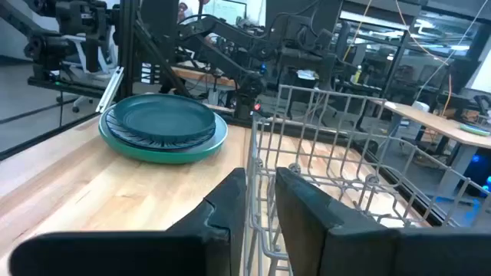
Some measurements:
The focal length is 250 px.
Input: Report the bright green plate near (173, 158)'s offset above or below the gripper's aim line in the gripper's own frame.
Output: down 13.5 centimeters
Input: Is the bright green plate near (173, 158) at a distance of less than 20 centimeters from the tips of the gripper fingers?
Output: no
